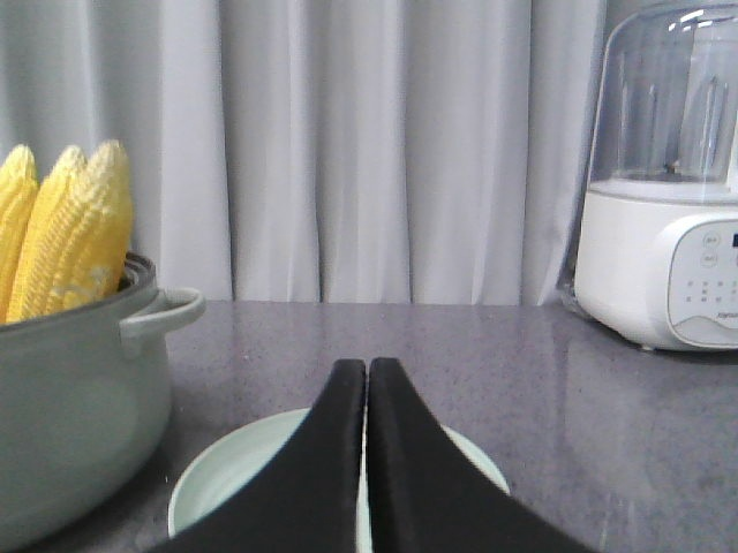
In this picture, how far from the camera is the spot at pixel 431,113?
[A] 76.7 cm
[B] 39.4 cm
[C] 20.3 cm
A

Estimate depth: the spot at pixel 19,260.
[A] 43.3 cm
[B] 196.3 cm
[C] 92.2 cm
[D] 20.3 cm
A

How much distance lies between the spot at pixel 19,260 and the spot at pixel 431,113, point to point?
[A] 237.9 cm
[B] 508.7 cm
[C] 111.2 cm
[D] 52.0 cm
D

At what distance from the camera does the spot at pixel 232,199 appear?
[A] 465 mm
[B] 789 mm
B

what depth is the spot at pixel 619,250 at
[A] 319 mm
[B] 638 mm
B

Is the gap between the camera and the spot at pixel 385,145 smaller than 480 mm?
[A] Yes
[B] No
B

